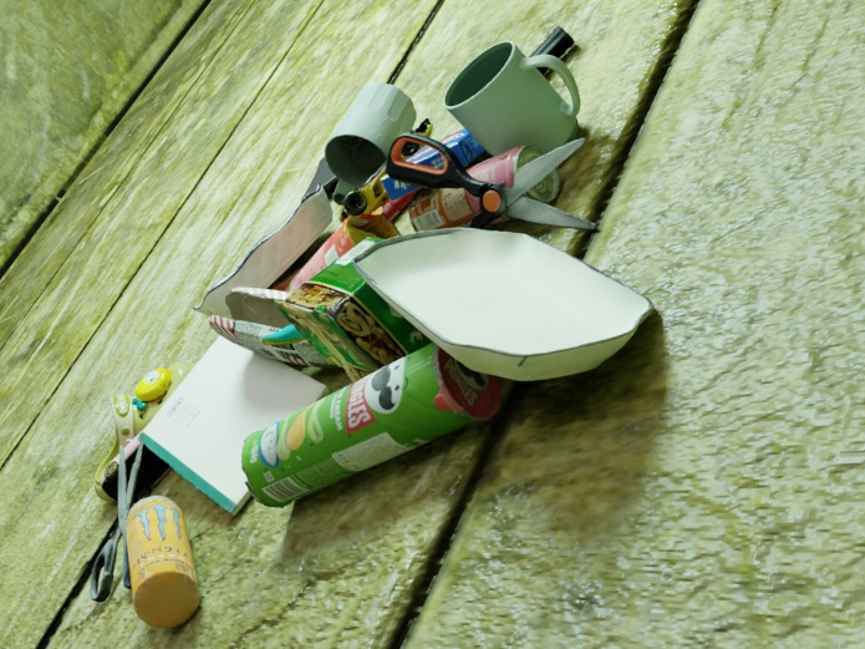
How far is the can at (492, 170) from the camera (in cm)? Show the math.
Edge pixels: (407, 215), (559, 174)
Real size parallel to the image plane ≈ 14.5 cm
Size in the image = √((559 - 407)² + (215 - 174)²) = 157 px
Focal length ≈ 1140 px
Distance = focal length × real size / size in the image = 1140 × 14.5 / 157 = 105.3 cm
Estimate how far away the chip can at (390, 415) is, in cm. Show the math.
Edge pixels: (246, 485), (501, 379)
Real size parallel to the image plane ≈ 22.1 cm
Size in the image = √((501 - 246)² + (485 - 379)²) = 276 px
Distance = focal length × real size / size in the image = 1140 × 22.1 / 276 = 91.3 cm
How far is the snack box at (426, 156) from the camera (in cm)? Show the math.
Edge pixels: (383, 186), (477, 141)
Real size parallel to the image plane ≈ 10.3 cm
Size in the image = √((477 - 383)² + (186 - 141)²) = 104 px
Distance = focal length × real size / size in the image = 1140 × 10.3 / 104 = 112.9 cm
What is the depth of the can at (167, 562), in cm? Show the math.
Edge pixels: (145, 498), (172, 627)
Real size parallel to the image plane ≈ 12.1 cm
Size in the image = √((172 - 145)² + (627 - 498)²) = 132 px
Distance = focal length × real size / size in the image = 1140 × 12.1 / 132 = 104.5 cm
